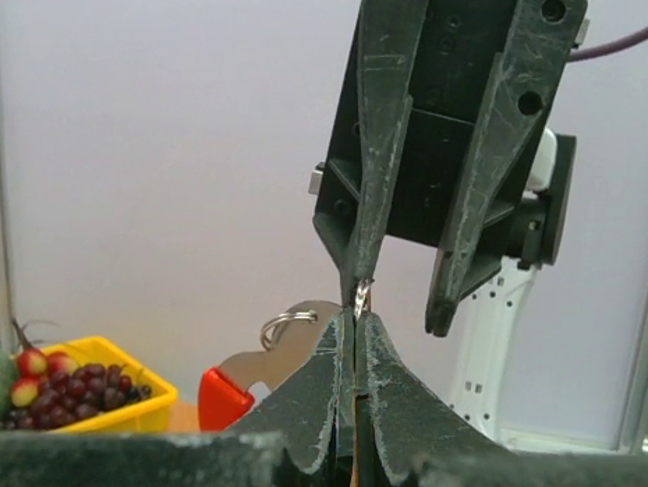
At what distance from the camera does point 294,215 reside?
89.8cm

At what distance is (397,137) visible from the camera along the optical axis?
186mm

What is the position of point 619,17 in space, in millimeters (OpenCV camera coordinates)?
(373, -285, 740)

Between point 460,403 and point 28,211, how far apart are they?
76.9 centimetres

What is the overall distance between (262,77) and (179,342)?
441mm

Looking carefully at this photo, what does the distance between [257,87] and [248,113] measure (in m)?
0.039

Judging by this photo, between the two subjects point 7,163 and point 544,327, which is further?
point 7,163

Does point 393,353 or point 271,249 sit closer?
point 393,353

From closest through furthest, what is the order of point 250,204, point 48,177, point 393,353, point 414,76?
point 393,353 → point 414,76 → point 250,204 → point 48,177

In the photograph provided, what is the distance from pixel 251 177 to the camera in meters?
0.900

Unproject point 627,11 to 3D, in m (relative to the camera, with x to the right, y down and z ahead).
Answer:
(0.382, -0.291, 0.737)

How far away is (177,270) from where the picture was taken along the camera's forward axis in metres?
0.961

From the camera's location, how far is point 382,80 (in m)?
0.193

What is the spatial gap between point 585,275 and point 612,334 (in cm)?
9.5

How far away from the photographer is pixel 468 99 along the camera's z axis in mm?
214

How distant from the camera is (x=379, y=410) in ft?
0.281

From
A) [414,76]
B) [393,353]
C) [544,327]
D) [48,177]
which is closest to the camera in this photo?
[393,353]

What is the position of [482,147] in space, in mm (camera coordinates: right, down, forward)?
(49, -30, 184)

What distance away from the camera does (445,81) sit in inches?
8.43

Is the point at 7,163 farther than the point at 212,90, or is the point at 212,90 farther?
the point at 7,163

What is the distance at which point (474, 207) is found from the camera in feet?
0.574

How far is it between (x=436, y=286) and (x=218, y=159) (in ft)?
2.540

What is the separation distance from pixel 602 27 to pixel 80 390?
2.646 ft
